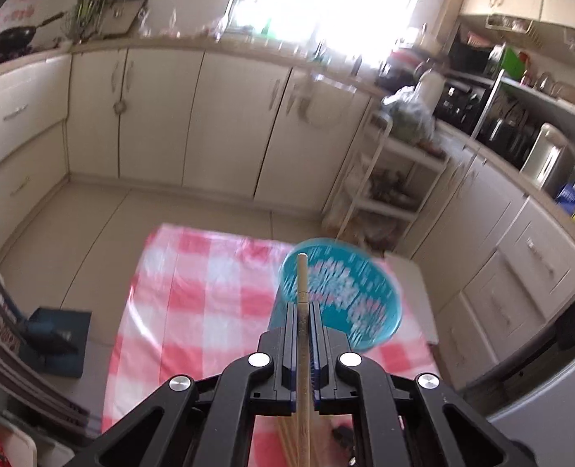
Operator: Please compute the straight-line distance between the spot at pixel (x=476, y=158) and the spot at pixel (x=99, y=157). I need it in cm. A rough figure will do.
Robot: approx 173 centimetres
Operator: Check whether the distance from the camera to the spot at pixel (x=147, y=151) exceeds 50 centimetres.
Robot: Yes
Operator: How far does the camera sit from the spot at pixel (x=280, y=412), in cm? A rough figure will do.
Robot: About 7 centimetres.
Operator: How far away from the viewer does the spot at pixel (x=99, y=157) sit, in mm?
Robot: 1002 millimetres, roughly.
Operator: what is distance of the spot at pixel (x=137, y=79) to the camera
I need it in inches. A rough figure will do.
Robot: I'd estimate 32 inches.
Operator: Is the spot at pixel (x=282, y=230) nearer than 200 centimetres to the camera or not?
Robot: Yes
